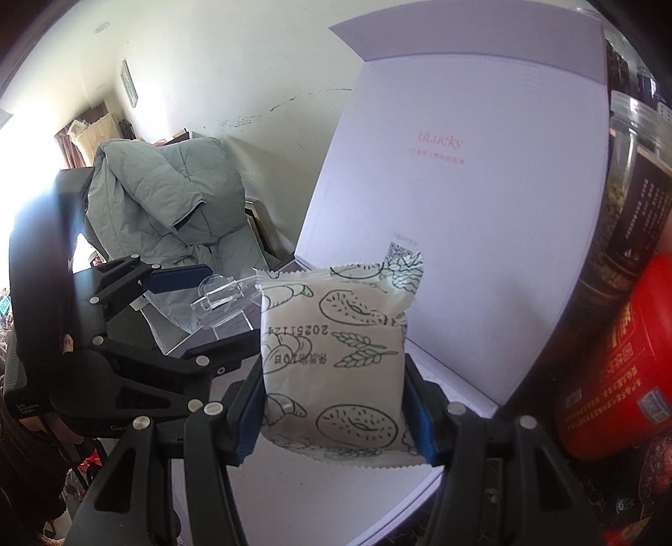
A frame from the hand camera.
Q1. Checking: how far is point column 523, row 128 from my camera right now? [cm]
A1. About 10.0 centimetres.

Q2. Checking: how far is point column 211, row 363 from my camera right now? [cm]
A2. About 12.0 centimetres.

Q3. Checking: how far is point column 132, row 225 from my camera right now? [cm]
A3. About 52.4 centimetres.

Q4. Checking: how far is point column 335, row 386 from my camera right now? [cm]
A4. About 8.6 centimetres.

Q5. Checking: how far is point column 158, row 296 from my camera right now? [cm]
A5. About 55.7 centimetres.

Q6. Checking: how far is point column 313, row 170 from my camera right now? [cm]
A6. About 49.8 centimetres.

